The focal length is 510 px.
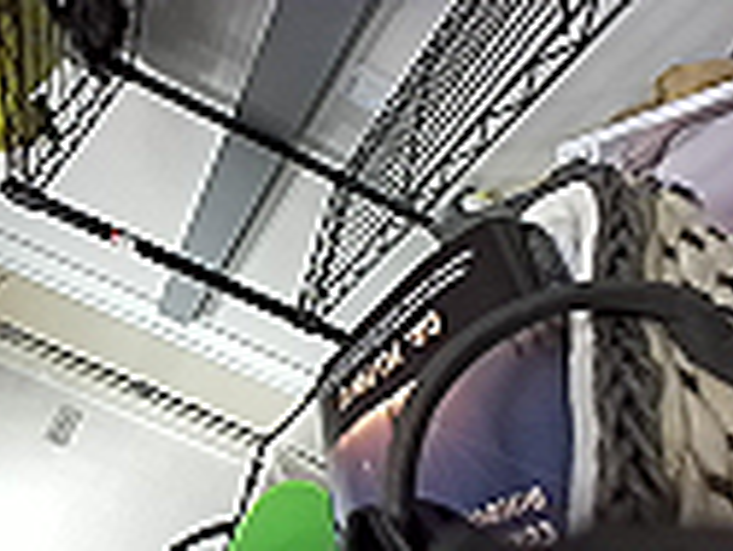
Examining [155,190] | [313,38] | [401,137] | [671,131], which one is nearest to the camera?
[671,131]

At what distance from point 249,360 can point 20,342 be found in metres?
1.65

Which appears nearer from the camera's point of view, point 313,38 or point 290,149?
point 313,38

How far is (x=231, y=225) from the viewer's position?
124.5 centimetres

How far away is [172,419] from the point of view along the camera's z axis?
2.83m

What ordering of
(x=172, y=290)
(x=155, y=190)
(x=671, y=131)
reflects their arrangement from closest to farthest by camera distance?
(x=671, y=131) → (x=155, y=190) → (x=172, y=290)

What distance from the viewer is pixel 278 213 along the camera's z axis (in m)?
1.23

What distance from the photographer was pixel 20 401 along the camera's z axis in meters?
2.60

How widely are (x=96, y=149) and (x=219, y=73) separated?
43.7cm

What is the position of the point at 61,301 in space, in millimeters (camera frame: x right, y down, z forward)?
(-1718, 149, 2709)

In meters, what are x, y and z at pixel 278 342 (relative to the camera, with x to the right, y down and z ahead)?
(-0.307, 0.234, 1.754)

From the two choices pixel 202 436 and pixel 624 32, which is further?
pixel 202 436

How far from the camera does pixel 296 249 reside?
132.1cm

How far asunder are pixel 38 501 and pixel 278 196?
2366mm

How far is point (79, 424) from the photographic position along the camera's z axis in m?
2.69

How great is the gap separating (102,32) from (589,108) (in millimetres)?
787

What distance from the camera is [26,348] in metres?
2.62

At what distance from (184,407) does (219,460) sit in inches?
15.23

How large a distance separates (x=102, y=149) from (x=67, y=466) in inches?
85.38

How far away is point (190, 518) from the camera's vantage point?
275.4cm

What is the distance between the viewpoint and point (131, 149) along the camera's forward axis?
1142 mm

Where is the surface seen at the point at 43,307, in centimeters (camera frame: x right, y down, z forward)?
(-181.8, 18.2, 269.8)
